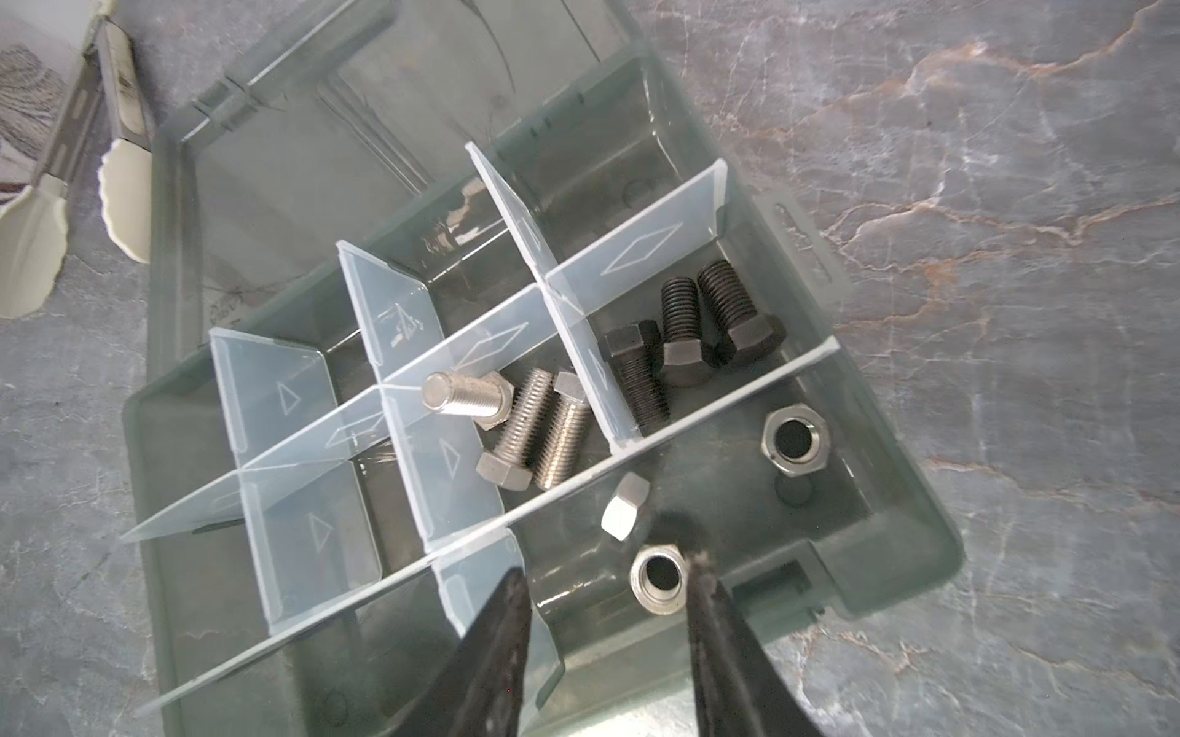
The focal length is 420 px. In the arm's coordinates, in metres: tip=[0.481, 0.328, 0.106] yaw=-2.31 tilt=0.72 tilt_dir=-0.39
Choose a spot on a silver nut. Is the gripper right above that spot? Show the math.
Silver nut: at (796, 451)
Going straight down, the gripper lands at: (659, 523)
Offset right in the picture: about 0.055 m
Offset up in the picture: about 0.029 m
Picture right, in the arm's axes = (cos(yaw), sin(yaw)) = (cos(-2.31), sin(-2.31)) = (-0.674, -0.739)
Picture up, in the arm's axes = (-sin(yaw), cos(yaw)) = (0.739, -0.674)
Move = offset right * picture right + offset up * picture up = 0.055 * (-0.674, -0.739) + 0.029 * (0.739, -0.674) = (-0.016, -0.060) m
New position = tip + move = (0.481, 0.328) + (-0.016, -0.060) = (0.465, 0.268) m
Distance to move = sqrt((-0.016)^2 + (-0.060)^2) = 0.062 m
Lined up (within 0.02 m)? 0.062 >= 0.02, so no
